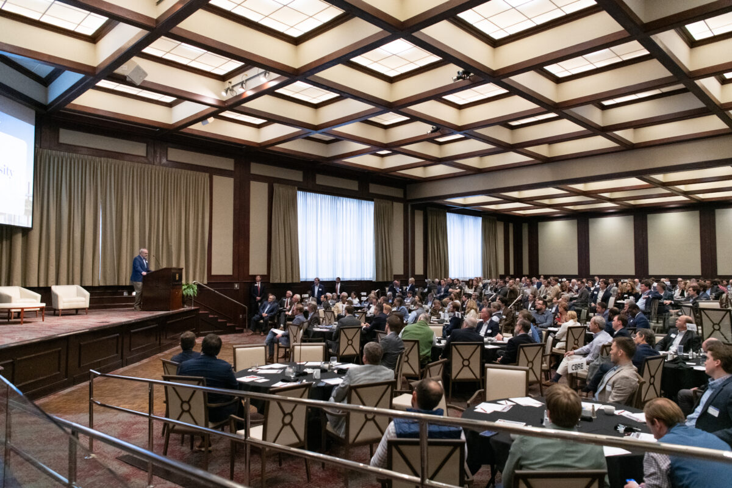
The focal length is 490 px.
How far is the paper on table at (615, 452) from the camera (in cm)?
272.9
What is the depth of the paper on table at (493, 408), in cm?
364.5
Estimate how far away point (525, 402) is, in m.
3.822
